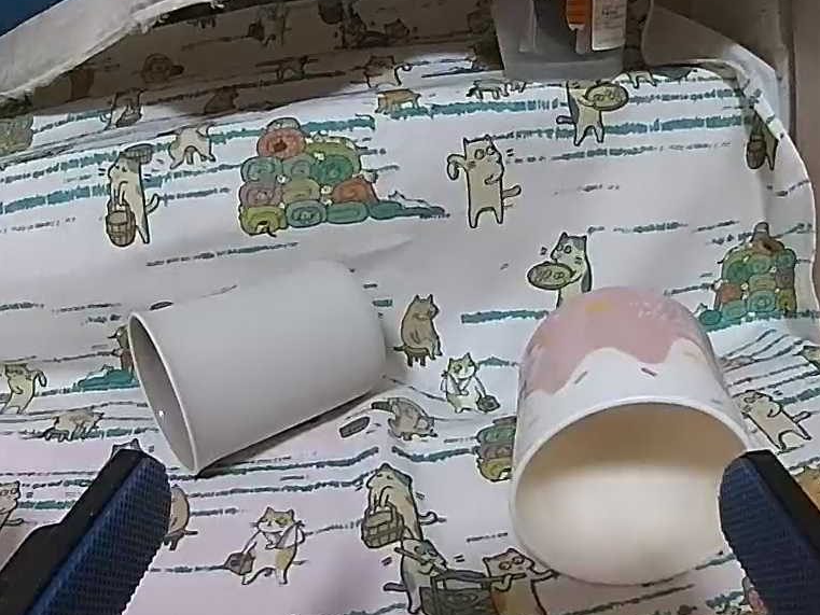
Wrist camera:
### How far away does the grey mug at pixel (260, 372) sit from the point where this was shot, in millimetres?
282 mm

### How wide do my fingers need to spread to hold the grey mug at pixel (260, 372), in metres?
0.073 m

